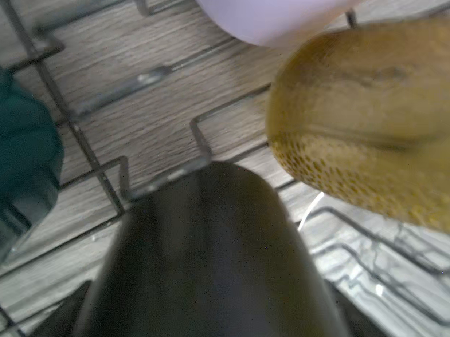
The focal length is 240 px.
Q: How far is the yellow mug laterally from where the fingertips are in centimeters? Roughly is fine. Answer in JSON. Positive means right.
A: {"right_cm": 5}
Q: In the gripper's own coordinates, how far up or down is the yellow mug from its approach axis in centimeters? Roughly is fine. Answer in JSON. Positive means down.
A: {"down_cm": -7}
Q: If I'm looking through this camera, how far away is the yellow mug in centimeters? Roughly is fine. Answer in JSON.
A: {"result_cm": 6}
